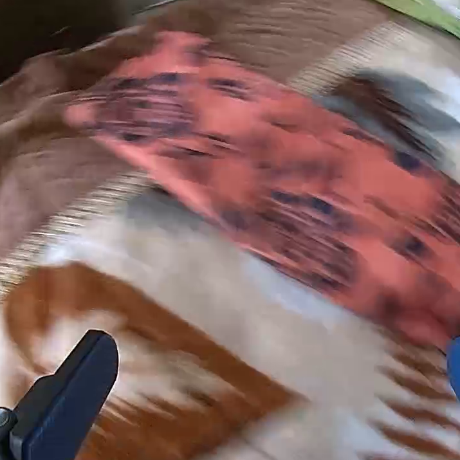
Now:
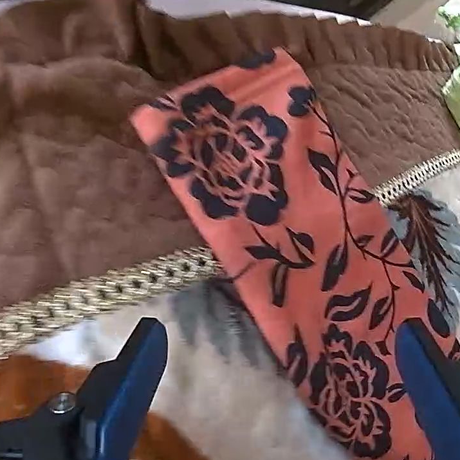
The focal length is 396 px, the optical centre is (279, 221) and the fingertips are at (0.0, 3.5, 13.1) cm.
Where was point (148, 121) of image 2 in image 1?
[75, 113]
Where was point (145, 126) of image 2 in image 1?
[78, 117]
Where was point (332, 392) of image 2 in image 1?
[278, 239]
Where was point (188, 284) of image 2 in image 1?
[133, 192]
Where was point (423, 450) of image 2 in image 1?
[409, 277]
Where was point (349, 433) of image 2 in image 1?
[306, 271]
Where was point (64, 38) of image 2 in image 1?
[16, 101]
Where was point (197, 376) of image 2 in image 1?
[151, 249]
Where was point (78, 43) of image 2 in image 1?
[25, 98]
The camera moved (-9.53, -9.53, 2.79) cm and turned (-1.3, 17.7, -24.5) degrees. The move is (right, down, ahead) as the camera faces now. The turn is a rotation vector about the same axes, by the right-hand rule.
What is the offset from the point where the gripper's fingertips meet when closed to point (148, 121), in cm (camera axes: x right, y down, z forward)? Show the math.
In image 1: (75, 113)
Lens distortion: too large to triangulate
Depth ≈ 15.5 cm
Right of the camera ≈ -5.4 cm
Down from the camera ≈ -4.2 cm
From the fingertips = (right, down, depth) − fingertips = (-5.4, -4.2, 15.5) − (0.0, 3.5, 13.1) = (-5.4, -7.7, 2.4) cm
Between the fingers? no
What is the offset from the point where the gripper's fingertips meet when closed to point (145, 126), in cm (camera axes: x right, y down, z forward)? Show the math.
In image 1: (78, 117)
Lens distortion: too large to triangulate
Depth ≈ 15.4 cm
Right of the camera ≈ -5.6 cm
Down from the camera ≈ -3.9 cm
From the fingertips = (right, down, depth) − fingertips = (-5.6, -3.9, 15.4) − (0.0, 3.5, 13.1) = (-5.6, -7.4, 2.3) cm
Between the fingers? no
